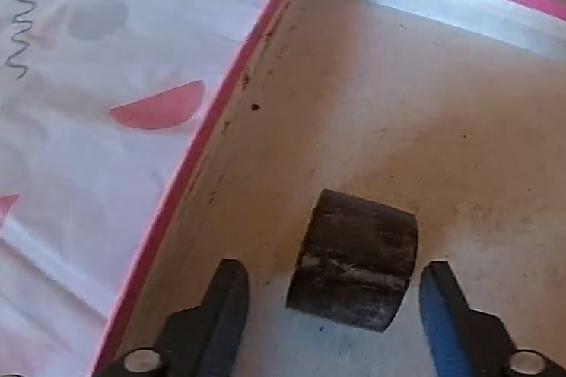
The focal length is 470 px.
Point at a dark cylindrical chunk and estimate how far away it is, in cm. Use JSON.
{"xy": [354, 265], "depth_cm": 10.9}
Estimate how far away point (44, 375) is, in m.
0.110
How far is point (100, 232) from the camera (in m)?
0.141
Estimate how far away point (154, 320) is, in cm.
12.0
